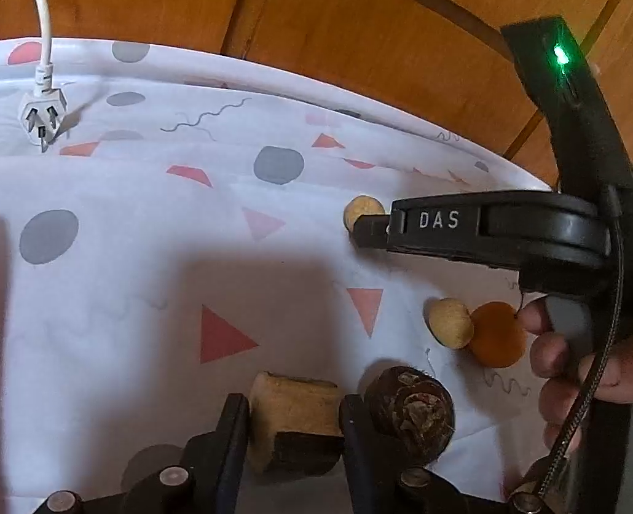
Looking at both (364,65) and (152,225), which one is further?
(364,65)

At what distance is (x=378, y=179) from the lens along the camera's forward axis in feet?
0.85

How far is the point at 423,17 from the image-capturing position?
1.024 feet

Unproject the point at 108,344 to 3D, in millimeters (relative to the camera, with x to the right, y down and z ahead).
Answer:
(-77, 31, 122)

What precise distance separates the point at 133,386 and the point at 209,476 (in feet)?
0.20

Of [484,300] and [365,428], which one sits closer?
[365,428]

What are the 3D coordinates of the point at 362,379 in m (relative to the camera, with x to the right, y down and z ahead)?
(0.022, 0.055, 0.164)

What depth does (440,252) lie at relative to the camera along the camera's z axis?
0.12 m

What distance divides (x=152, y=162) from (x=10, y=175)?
0.08 metres

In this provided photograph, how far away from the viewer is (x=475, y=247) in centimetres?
10.6

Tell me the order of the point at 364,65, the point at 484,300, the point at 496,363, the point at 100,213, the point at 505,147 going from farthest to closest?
the point at 505,147, the point at 364,65, the point at 484,300, the point at 496,363, the point at 100,213

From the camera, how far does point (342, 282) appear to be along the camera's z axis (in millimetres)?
203

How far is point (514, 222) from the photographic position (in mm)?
97

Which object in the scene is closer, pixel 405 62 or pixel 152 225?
pixel 152 225

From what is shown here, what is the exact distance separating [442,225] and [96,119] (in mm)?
230

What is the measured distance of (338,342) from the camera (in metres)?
0.17

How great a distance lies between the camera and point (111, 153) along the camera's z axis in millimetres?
181

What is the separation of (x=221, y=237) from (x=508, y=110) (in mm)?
417

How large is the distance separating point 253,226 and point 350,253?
0.06m

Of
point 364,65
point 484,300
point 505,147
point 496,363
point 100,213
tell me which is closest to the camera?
point 100,213

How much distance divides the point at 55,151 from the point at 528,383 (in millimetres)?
330

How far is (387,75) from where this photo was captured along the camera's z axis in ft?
1.17

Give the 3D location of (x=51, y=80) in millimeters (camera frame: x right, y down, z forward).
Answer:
(-157, -115, 170)
